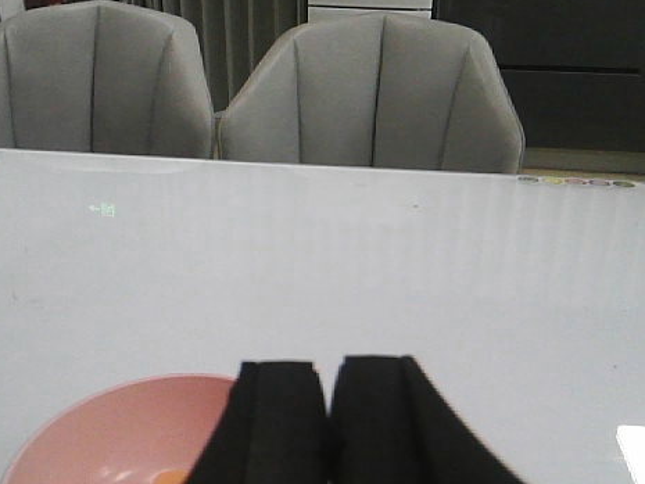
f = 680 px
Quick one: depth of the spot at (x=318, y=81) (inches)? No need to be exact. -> 45 in
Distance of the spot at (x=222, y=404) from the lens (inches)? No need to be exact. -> 16 in
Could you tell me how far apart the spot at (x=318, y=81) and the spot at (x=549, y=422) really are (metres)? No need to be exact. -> 0.82 m
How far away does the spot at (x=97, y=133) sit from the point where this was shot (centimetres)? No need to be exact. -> 120 cm
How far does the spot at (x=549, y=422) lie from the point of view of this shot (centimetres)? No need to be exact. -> 44 cm
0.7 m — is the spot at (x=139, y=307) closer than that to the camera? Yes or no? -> yes
